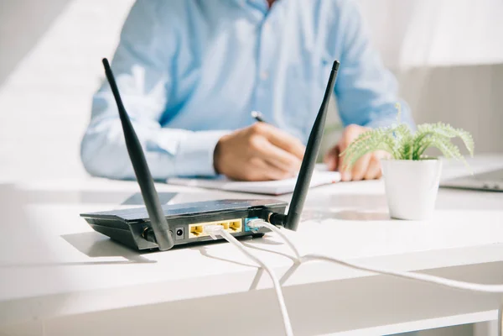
The camera is separated from the white flower pot by 78.8cm.
The router antenna at pixel (142, 172) is approximately 1.3cm in width.
The breadth of the white flower pot is about 6.9cm.
End to end, the router antenna at pixel (142, 172) spans about 17.8cm.
From one end to the other, the open notebook is roughly 26.9cm.
The estimated depth of the open notebook from the camera is 102.5cm.
